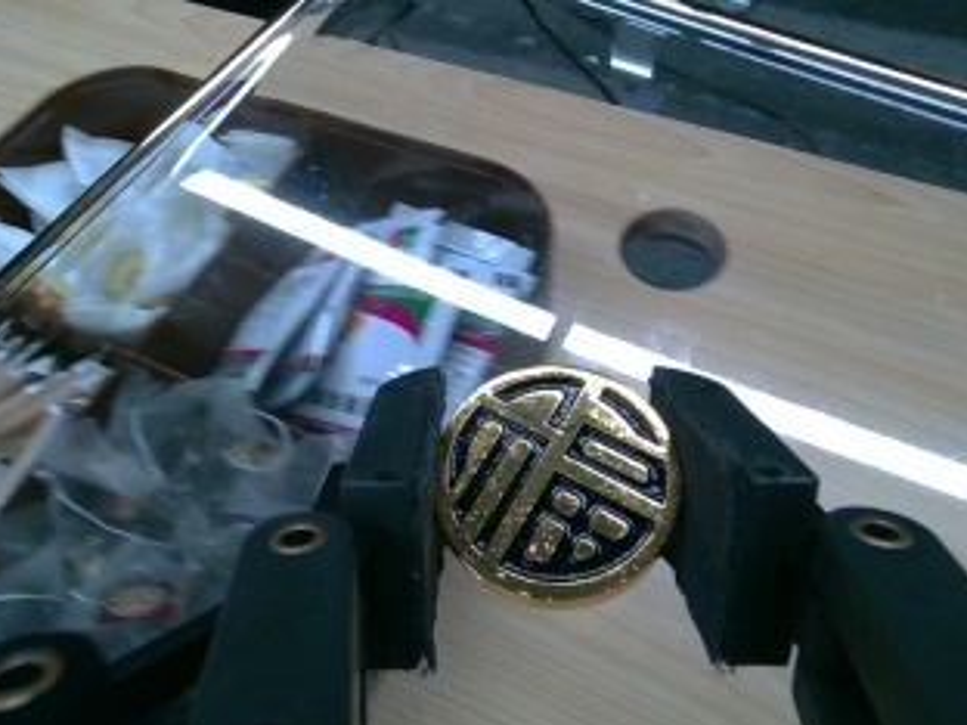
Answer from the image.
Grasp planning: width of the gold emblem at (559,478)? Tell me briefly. A gripper closing on the gold emblem at (559,478) needs an opening of about 1.2 inches.
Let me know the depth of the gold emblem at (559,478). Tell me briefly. Along the camera's viewing axis, the gold emblem at (559,478) is 3.3 inches out.
